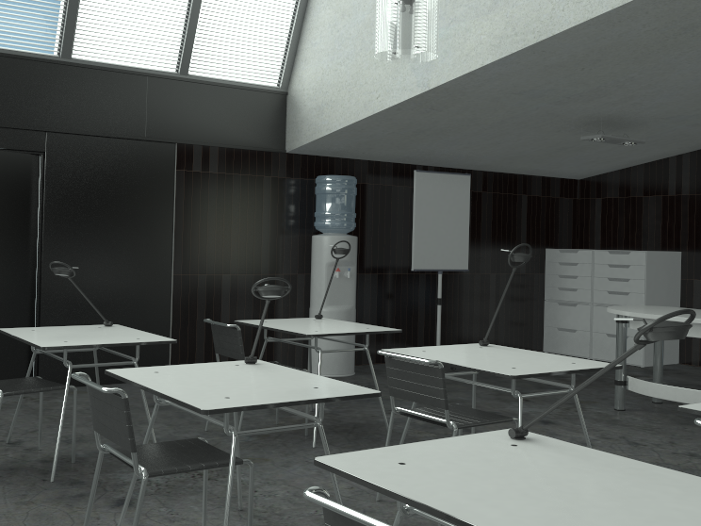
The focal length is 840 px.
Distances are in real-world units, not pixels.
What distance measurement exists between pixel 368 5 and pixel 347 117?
2.95 ft

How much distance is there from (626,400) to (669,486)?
501cm

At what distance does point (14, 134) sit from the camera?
6144 mm

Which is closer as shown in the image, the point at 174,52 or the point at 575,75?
the point at 575,75

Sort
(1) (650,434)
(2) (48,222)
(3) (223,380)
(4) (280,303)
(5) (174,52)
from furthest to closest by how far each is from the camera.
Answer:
1. (4) (280,303)
2. (5) (174,52)
3. (2) (48,222)
4. (1) (650,434)
5. (3) (223,380)

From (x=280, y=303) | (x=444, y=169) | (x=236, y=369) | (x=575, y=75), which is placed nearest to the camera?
(x=236, y=369)

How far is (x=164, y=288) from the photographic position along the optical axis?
6891 mm

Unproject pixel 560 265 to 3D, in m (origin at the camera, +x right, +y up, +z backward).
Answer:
(2.31, -0.02, -9.35)

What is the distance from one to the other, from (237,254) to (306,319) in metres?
1.75

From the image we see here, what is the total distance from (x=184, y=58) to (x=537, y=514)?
590 cm

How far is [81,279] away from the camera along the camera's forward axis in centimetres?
648

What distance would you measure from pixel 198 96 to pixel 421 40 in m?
2.96

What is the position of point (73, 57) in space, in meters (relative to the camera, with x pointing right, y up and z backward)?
(-2.17, 1.62, -6.42)

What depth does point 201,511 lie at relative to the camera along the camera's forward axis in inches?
144

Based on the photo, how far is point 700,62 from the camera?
582 centimetres

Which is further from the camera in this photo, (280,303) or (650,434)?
(280,303)

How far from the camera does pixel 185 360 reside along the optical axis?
7023mm

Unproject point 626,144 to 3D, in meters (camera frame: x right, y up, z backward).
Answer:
(2.45, 1.05, -7.52)

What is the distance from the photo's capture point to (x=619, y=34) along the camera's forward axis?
16.9 ft

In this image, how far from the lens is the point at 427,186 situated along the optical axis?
8.01 m

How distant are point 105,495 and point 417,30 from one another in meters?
2.88

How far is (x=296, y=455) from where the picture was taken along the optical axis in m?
4.64

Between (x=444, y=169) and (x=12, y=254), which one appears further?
(x=444, y=169)
